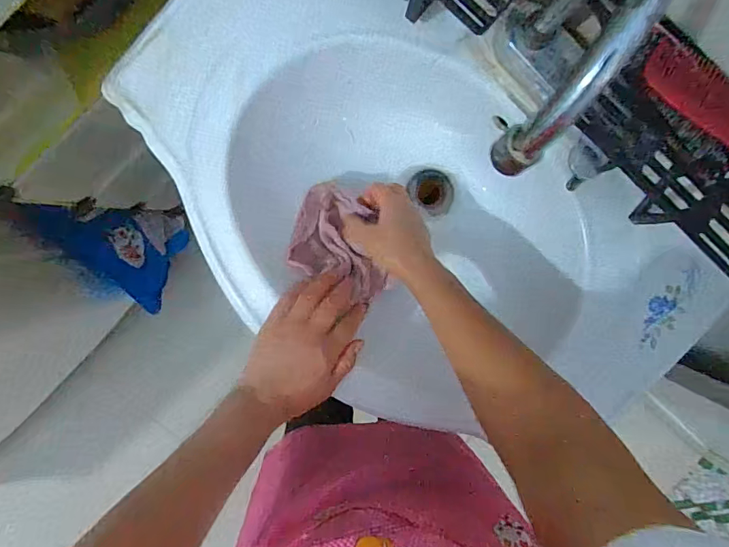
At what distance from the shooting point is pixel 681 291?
447 mm

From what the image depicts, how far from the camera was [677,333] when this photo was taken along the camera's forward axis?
0.454 m

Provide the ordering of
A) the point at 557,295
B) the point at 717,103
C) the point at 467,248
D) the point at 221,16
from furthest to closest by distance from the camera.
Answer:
the point at 467,248 → the point at 557,295 → the point at 221,16 → the point at 717,103

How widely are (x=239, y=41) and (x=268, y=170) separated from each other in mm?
120

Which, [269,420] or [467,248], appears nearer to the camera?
[269,420]

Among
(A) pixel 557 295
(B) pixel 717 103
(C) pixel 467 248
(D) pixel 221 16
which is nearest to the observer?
(B) pixel 717 103

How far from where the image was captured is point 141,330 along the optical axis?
43.60 inches

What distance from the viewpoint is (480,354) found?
40.6 centimetres

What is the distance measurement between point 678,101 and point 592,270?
0.182 meters

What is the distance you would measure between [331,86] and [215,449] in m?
0.354

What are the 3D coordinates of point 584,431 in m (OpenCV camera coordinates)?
(0.161, 0.115, 0.324)

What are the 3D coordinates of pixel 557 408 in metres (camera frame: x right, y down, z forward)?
(0.151, 0.104, 0.346)

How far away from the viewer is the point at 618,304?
1.514 feet

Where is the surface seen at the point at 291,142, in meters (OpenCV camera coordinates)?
(-0.074, -0.136, 0.483)

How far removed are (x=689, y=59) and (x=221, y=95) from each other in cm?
39.5

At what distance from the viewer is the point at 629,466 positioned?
0.949 feet

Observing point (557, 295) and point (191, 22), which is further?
point (557, 295)

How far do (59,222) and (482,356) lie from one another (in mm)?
868

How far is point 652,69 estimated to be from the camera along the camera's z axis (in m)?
0.329

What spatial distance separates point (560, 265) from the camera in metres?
0.483

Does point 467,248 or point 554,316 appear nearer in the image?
point 554,316

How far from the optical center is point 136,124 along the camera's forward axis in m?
0.444

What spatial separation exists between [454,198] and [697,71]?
282mm
